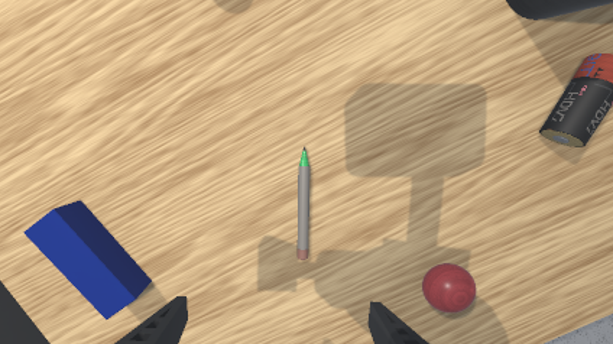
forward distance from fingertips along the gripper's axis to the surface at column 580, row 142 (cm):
14
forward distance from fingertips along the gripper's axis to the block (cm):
12
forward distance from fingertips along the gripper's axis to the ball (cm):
12
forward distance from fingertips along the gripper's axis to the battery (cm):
14
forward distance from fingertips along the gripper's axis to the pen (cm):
15
